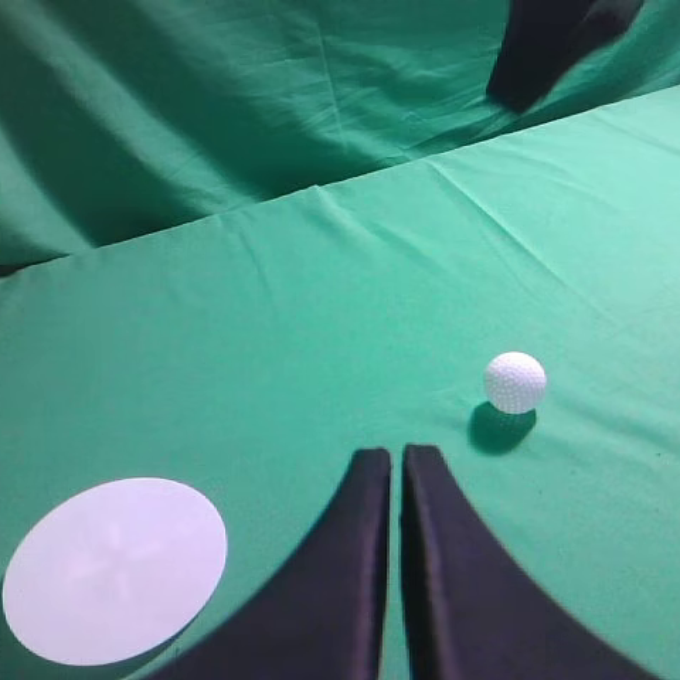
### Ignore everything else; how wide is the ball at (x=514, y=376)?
About 3.8 centimeters.

